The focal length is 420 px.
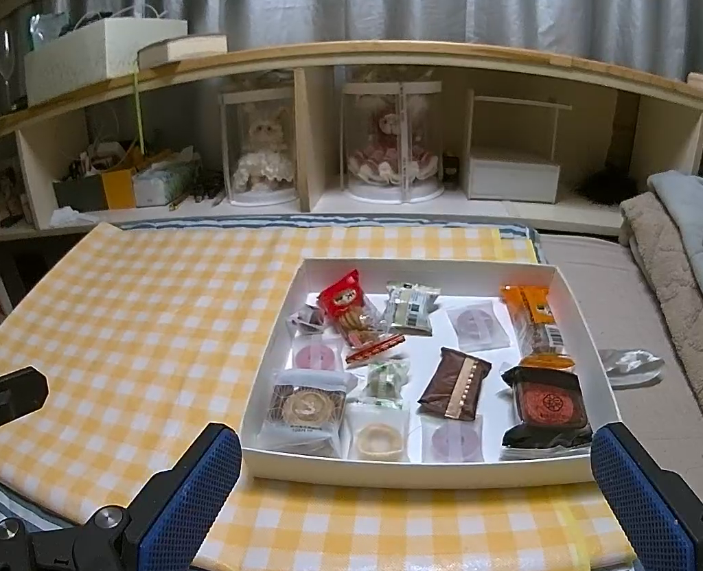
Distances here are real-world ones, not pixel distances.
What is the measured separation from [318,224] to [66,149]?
0.697 m

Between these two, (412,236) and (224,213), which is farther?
(224,213)

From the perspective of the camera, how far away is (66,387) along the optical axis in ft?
1.248

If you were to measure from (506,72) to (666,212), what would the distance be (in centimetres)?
38.7

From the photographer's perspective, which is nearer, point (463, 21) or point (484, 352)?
point (484, 352)

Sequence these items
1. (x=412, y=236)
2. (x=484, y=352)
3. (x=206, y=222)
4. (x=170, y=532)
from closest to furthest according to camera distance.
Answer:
(x=170, y=532) → (x=484, y=352) → (x=412, y=236) → (x=206, y=222)

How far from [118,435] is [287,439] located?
0.577 ft

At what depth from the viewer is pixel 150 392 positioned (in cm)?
38.3

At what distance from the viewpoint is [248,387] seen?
388 mm

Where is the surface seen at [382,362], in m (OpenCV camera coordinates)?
(0.029, 0.073, 0.396)

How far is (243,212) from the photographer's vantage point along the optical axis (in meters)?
0.698

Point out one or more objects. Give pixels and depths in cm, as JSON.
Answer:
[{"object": "brown packet", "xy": [456, 382], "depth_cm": 36.1}, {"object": "orange packet", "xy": [532, 313], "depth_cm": 40.3}, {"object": "red cookie pack", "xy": [347, 303], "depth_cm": 43.5}, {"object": "silver-and-green packet", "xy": [412, 303], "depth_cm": 44.2}, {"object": "low wooden shelf", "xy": [422, 53], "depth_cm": 51.6}, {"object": "small green-and-white sweet", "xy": [388, 382], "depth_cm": 36.4}]

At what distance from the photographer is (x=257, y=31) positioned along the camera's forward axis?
760mm

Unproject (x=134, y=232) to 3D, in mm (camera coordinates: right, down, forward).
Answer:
(-369, -90, 644)

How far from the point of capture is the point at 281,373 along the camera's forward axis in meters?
0.362

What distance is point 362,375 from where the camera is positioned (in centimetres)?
39.0

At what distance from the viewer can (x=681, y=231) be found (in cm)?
41.5

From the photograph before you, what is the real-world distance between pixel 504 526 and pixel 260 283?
0.387 m
